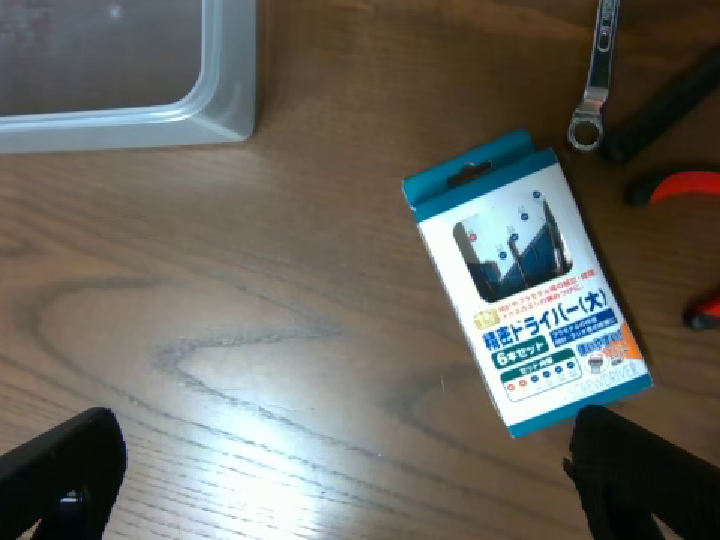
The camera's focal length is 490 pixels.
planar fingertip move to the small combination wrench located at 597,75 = Right by 13.6 cm, up by 5.8 cm.
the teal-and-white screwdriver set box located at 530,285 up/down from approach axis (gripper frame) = Down by 4.0 cm.
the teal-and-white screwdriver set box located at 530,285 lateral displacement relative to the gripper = Right by 9.7 cm.
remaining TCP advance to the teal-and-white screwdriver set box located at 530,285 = 15.0 cm.
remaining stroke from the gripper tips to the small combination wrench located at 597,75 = 20.4 cm.
